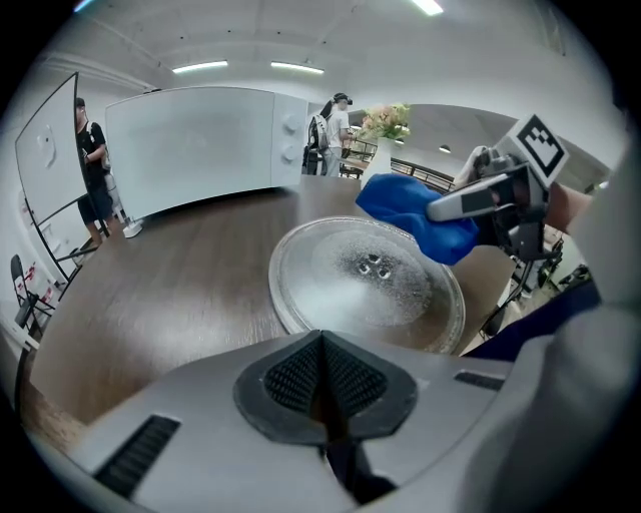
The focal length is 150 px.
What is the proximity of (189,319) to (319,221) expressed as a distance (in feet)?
0.753

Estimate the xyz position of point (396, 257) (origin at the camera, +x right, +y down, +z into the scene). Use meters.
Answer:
(0.117, 0.001, 0.216)

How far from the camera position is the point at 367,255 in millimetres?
209

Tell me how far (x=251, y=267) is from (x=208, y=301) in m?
0.063

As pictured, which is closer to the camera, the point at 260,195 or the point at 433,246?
the point at 433,246

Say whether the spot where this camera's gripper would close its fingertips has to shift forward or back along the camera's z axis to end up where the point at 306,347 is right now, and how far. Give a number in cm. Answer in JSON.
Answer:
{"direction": "back", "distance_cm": 2.4}

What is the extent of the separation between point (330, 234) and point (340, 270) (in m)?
0.075

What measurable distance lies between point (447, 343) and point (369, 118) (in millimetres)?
569

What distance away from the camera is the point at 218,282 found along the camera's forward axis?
0.491ft

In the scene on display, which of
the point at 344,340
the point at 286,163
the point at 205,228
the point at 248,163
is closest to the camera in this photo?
the point at 344,340

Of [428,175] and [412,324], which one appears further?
[428,175]

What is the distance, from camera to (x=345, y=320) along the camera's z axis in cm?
13.1

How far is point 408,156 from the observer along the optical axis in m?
4.044

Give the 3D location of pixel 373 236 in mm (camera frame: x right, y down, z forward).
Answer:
(92, -33, 251)

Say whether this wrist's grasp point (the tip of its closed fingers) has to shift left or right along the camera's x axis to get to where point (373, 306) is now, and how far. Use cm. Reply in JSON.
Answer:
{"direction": "right", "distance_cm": 4.7}

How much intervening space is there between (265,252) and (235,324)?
4.07 inches

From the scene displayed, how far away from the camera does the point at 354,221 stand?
27.9 cm

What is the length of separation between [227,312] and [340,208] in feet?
1.046

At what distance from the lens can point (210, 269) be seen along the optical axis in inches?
6.36

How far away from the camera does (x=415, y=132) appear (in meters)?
3.350

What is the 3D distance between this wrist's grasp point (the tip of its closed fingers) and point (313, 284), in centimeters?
5.7

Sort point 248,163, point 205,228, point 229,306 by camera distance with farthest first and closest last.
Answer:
point 248,163 → point 205,228 → point 229,306

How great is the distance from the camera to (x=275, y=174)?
14.65 inches

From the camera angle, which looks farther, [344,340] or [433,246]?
[433,246]

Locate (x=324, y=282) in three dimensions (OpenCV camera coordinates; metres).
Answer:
(0.005, 0.029, 0.164)

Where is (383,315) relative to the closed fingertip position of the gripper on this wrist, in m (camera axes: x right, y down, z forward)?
(0.056, 0.006, 0.029)

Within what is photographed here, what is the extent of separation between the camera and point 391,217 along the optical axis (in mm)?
176
